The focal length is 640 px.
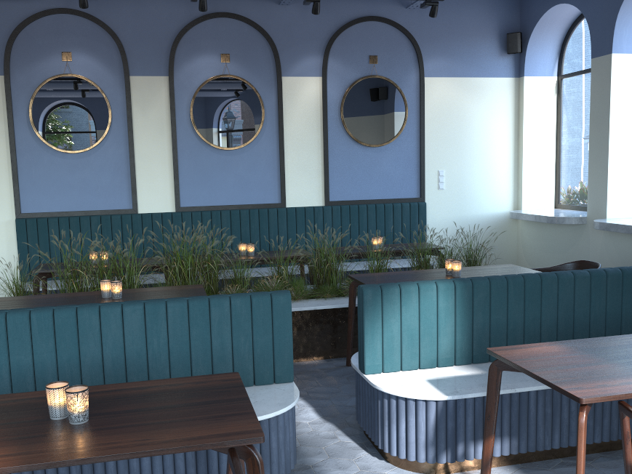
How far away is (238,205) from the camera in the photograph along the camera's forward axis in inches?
298

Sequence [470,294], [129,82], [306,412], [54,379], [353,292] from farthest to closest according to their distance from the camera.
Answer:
[129,82] > [353,292] > [306,412] > [470,294] > [54,379]

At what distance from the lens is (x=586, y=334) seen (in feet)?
12.8

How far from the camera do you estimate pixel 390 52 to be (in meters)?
7.87

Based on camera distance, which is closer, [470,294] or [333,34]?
[470,294]

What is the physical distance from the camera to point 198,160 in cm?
744

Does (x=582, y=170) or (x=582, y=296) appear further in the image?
(x=582, y=170)

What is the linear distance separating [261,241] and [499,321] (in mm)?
4251

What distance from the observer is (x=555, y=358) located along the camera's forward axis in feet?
9.30

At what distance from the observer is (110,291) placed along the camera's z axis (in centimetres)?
445

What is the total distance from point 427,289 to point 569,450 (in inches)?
45.8

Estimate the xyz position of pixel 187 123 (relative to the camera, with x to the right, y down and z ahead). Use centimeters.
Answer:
(-147, -130, 737)

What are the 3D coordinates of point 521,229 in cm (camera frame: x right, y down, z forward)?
(266, -10, 840)

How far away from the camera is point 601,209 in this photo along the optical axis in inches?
272

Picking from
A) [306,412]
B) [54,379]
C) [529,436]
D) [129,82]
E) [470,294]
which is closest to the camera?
[54,379]

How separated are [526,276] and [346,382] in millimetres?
1688

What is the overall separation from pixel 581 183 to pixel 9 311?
6.86 m

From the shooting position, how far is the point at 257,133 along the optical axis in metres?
7.54

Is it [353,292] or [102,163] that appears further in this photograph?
[102,163]

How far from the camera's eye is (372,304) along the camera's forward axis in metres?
3.56

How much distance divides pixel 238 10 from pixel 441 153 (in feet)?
9.83

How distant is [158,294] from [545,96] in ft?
19.6

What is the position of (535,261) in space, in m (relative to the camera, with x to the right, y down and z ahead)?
(2.75, 0.31, 8.13)
